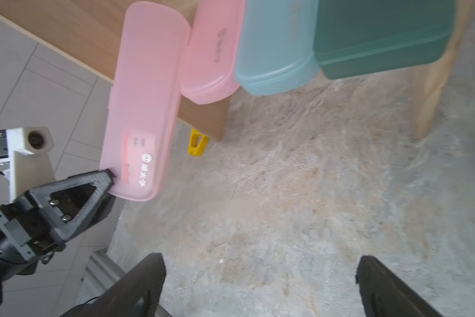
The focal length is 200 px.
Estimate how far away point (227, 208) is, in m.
0.427
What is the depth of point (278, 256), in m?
0.343
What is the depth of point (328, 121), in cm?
37.0
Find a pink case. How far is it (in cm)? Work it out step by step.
Location: (144, 101)
Edges: (110, 95), (178, 108)
Size in the image = √((178 - 110)² + (108 - 95)²) = 69 px
True size ≈ 8.0 cm
Depth = focal length × true size / size in the image = 200 × 8.0 / 69 = 23.2 cm
